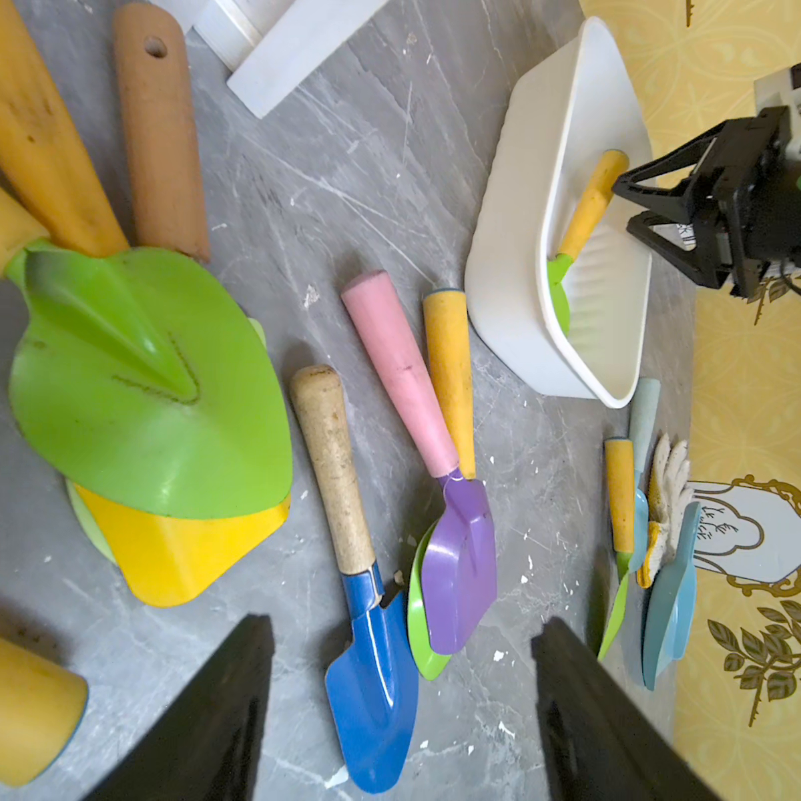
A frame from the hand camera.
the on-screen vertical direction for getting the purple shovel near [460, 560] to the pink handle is up
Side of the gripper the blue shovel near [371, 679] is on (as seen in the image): left
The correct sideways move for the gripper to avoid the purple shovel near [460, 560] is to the left.
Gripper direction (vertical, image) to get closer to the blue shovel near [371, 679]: down.
